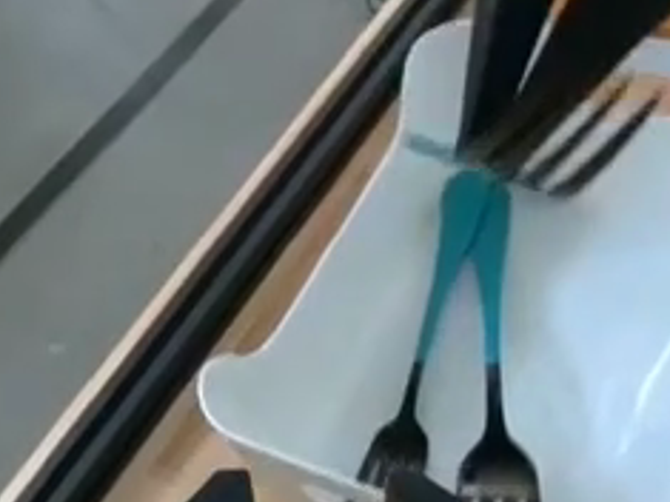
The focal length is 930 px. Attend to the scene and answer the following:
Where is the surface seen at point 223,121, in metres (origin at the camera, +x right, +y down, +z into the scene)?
(-0.225, -0.254, 1.849)

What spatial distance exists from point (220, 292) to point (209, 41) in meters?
1.732

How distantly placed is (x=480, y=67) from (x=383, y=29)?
10.98 inches

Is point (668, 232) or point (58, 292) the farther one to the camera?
point (58, 292)

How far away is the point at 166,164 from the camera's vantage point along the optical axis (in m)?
1.795

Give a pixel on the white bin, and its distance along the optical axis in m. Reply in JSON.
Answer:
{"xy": [614, 369], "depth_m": 0.344}

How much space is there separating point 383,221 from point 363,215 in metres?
0.018

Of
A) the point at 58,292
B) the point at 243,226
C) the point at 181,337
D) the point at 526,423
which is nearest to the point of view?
the point at 526,423

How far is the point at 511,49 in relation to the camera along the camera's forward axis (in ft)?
0.688

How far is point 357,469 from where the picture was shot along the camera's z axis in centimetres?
33.2

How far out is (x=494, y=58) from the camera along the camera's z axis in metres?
0.210

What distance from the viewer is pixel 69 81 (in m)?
2.037

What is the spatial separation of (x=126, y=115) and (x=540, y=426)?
170.2 cm

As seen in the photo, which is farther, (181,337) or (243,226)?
(243,226)

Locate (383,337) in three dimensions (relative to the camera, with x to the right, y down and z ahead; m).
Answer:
(0.018, 0.035, 0.366)

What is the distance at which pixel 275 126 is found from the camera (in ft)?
5.932

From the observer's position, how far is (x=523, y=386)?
1.129ft

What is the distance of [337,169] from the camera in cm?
43.5
